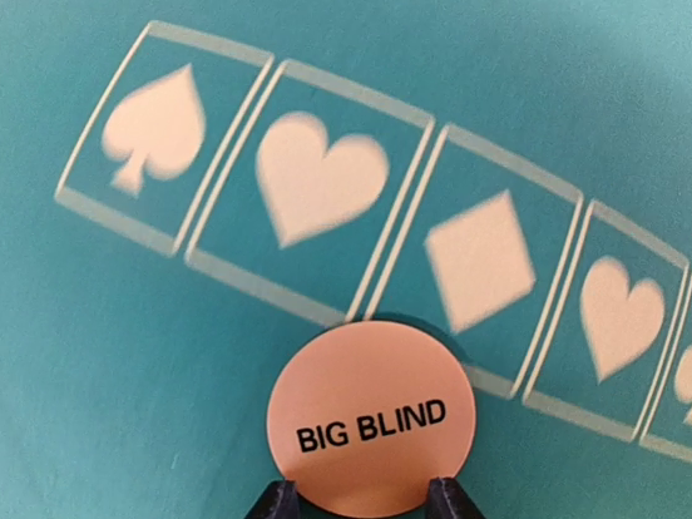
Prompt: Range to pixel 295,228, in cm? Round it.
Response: 10

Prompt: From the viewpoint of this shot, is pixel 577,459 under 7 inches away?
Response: Yep

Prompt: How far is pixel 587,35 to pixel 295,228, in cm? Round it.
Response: 11

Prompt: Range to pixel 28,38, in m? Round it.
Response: 0.10

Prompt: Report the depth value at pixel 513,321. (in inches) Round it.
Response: 4

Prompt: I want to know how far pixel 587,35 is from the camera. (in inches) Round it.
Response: 4

